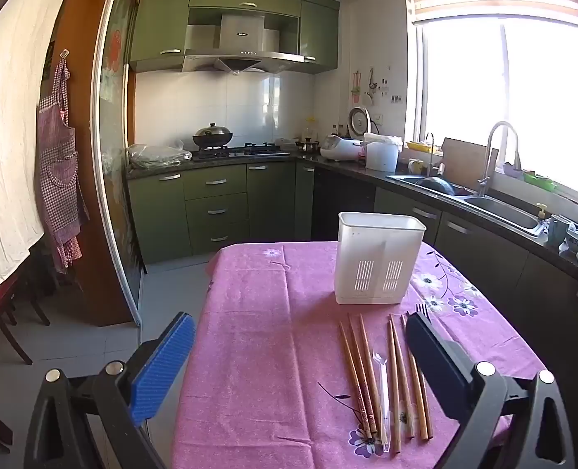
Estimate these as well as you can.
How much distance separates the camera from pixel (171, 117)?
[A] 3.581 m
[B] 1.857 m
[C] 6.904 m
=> B
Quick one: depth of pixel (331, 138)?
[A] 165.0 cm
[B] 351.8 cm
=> A
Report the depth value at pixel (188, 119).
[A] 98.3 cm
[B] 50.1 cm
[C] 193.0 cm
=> C
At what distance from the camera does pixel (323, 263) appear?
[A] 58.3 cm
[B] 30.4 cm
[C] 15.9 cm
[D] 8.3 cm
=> A
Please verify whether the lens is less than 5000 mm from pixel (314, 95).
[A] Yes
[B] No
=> A
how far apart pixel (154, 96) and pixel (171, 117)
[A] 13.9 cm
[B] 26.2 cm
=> B
